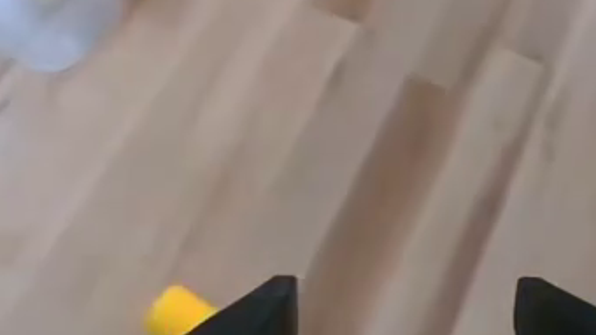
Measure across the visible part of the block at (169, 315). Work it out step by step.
Physical span ≈ 3.0 cm
Edge pixels: (147, 331), (199, 295)
Apparent span = sqrt((199 - 147)^2 + (331 - 295)^2) = 63 px
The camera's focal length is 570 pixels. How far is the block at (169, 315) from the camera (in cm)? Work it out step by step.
Depth = focal length * physical span / apparent span = 570 * 3.0 / 63 = 27.1 cm
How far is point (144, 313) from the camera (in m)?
0.304
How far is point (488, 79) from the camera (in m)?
0.371
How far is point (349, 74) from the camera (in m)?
0.363
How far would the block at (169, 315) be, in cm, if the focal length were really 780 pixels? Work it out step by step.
Depth = focal length * physical span / apparent span = 780 * 3.0 / 63 = 37.1 cm
